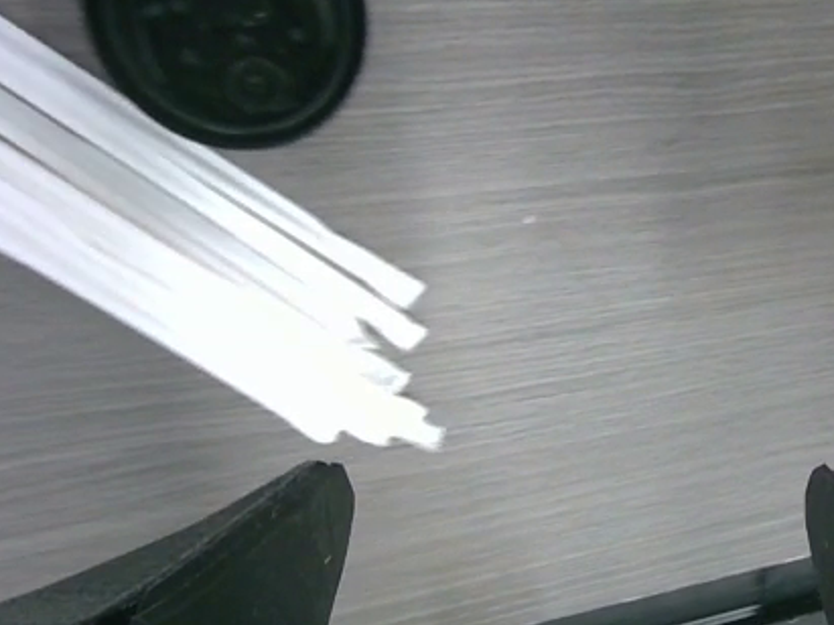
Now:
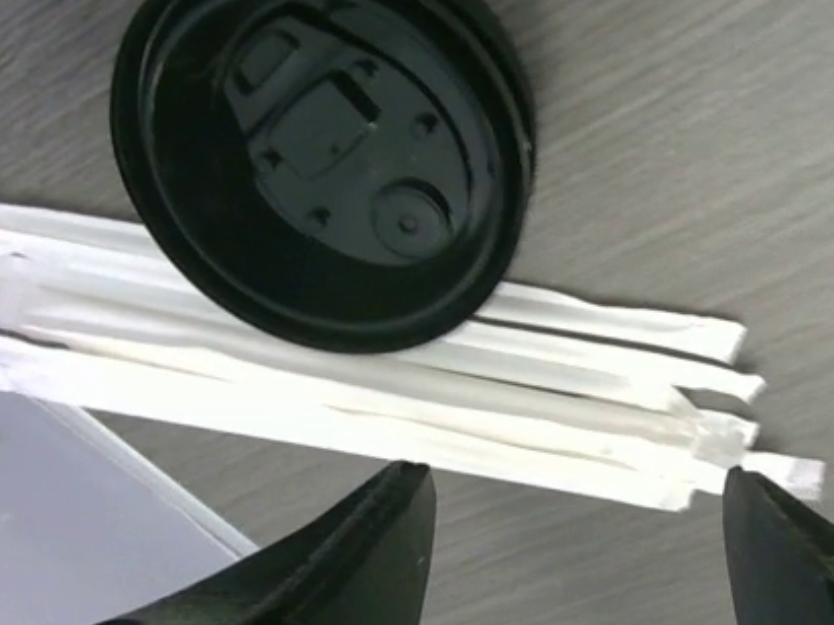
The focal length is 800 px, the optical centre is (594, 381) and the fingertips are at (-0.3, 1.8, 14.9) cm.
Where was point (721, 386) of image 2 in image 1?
[392, 334]
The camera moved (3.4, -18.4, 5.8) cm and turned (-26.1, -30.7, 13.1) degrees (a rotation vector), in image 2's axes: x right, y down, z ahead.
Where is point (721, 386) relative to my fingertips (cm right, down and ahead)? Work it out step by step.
Same point in image 1: (392, 334)
Lens distortion: small
With the camera's turn undone = (392, 334) rotated by (26.1, 30.7, -13.1) degrees = (783, -76)
Parallax in y = -76 - 386 = -462 px
Pixels from centre = -76 - 381 = -457 px
Depth = (focal length · move down - pixels from centre · move ahead) / parallax = (800 · (-18.4) - (-457) · 5.8) / (-462) = (-14720 - (-2650.6)) / (-462) = -12069.4 / (-462) = 26.1 cm
Right of the camera = (x - centre x) · depth / focal length = (721 - 594) · 26.1 / 800 = 4.1 cm
Down from the camera = (y - centre y) · depth / focal length = (386 - 381) · 26.1 / 800 = 0.2 cm
Offset = (right, down, depth) - fingertips = (4.1, 0.2, 26.1) - (-0.3, 1.8, 14.9) = (4.4, -1.6, 11.2) cm
If I closed now, would that point be between the fingertips? no
